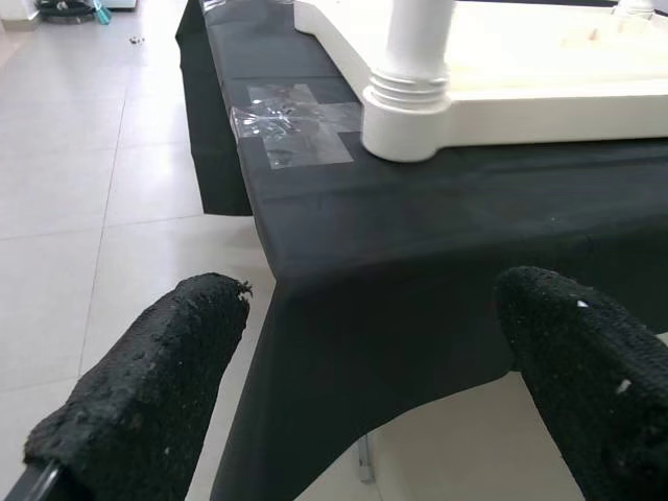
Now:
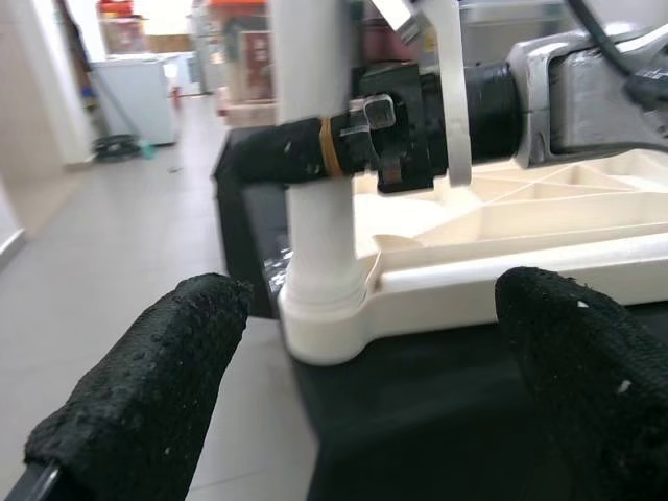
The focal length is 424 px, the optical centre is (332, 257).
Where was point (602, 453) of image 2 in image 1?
on the gripper
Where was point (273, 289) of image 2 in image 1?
[236, 132]
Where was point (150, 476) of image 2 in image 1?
on the gripper
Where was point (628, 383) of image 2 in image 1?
on the gripper
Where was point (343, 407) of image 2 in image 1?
[307, 246]
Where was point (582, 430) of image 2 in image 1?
on the gripper
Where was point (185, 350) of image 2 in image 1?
on the gripper
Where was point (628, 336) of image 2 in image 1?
on the gripper
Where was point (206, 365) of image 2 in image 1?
on the gripper
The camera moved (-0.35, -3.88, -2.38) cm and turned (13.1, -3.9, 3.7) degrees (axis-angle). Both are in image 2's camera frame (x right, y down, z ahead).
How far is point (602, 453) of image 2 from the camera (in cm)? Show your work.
In image 1: it moves with the camera, so can't triangulate
Depth by eye ≈ 6.3 cm
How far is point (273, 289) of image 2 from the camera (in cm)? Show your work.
In image 1: (236, 132)
Lens distortion: small
Corrected for the turn = (236, 132) rotated by (-13.1, 3.9, -3.7) degrees = (265, 238)
Shift in y = 238 - 289 = -51 px
Pixels from centre = 238 - 257 = -19 px
Depth = (focal length · move down - pixels from centre · move ahead) / shift = (424 · (-3.88) - (-19) · (-2.38)) / (-51) = (-1645.12 - 45.22) / (-51) = -1690.34 / (-51) = 33.1 cm
